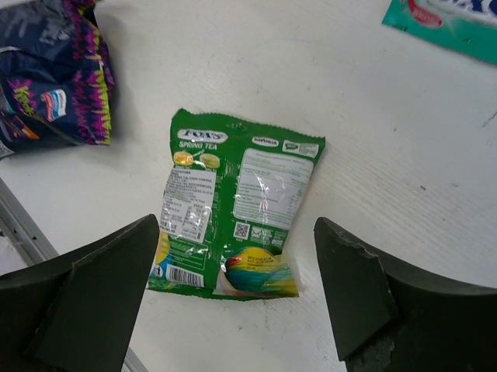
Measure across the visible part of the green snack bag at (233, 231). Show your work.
True size ≈ 15.1 cm
Edges: (225, 297), (249, 122)
Size in the image = √((249 − 225)² + (297 − 122)²) = 177 px
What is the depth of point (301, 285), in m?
0.26
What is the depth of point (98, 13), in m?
0.37
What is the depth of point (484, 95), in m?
0.23
